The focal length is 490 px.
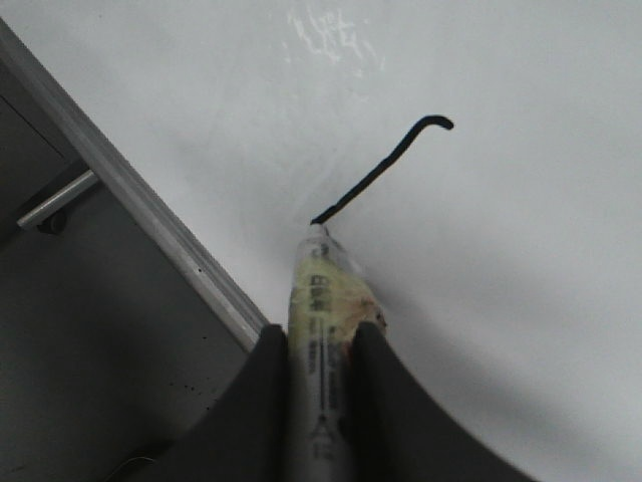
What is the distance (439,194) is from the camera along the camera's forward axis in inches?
6.47

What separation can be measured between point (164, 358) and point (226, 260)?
2.583 ft

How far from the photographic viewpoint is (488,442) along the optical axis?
0.171 meters

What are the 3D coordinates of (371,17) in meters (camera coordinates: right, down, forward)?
(0.016, -0.072, 0.167)

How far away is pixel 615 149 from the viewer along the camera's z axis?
0.447ft

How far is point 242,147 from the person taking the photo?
8.05 inches

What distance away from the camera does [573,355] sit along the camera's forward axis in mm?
151

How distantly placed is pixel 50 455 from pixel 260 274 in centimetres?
100.0

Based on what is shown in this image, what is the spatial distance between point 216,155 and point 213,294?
6.3cm

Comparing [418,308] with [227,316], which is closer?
[418,308]

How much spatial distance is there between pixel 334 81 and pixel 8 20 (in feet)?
0.738

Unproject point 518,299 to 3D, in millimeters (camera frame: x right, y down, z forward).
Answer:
(61, 22, 157)

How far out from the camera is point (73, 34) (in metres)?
0.254

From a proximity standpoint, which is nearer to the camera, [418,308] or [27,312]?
[418,308]

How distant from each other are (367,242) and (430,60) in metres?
0.066

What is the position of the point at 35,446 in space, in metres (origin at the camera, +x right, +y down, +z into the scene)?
(-0.581, 0.433, 0.994)

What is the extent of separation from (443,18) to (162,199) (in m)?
0.150

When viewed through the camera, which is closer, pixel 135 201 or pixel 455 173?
pixel 455 173

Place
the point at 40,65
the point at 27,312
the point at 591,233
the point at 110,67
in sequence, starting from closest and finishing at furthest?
the point at 591,233 → the point at 110,67 → the point at 40,65 → the point at 27,312

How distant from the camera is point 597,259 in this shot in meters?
0.143

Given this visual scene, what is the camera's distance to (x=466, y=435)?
72 mm

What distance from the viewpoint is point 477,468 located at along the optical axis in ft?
0.208

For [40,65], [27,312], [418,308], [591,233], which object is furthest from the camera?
[27,312]
